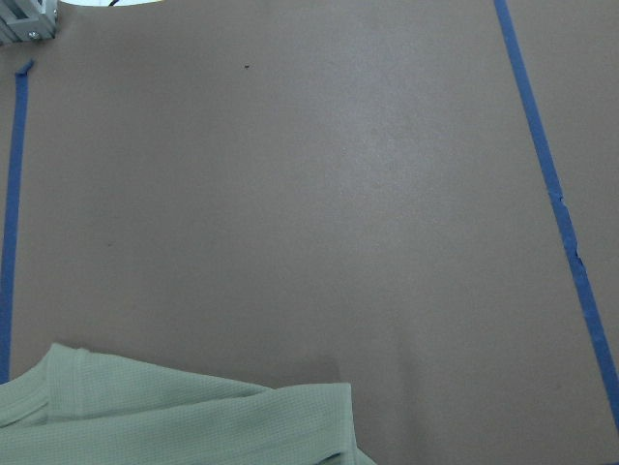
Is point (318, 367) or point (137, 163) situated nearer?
point (318, 367)

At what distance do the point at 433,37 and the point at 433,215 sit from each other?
0.508ft

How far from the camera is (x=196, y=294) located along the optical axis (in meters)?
0.312

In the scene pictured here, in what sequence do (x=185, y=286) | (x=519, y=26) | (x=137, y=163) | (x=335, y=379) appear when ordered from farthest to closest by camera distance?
(x=519, y=26) → (x=137, y=163) → (x=185, y=286) → (x=335, y=379)

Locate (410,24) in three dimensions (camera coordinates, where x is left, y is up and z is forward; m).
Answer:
(-0.083, 0.171, 0.371)

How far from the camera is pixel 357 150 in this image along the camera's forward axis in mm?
340

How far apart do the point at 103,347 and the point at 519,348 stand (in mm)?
279

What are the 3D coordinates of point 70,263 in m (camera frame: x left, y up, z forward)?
(0.173, -0.023, 0.322)

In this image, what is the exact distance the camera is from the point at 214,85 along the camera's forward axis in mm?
361

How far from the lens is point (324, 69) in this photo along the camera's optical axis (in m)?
0.362

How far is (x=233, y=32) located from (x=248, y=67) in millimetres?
39

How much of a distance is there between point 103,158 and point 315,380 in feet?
0.755

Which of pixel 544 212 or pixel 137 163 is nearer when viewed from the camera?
pixel 544 212

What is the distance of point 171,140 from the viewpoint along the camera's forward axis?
0.348 metres

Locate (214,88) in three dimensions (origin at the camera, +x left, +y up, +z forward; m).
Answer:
(0.078, 0.115, 0.360)

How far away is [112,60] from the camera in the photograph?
0.371 metres

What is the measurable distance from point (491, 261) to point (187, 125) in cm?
24.9

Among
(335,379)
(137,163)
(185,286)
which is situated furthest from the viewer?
(137,163)

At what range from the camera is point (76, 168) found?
0.344m

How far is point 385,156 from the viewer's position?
1.107ft

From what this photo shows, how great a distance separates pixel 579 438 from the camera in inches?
10.89

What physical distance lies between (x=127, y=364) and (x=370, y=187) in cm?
20.9

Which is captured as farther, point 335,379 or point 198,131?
point 198,131
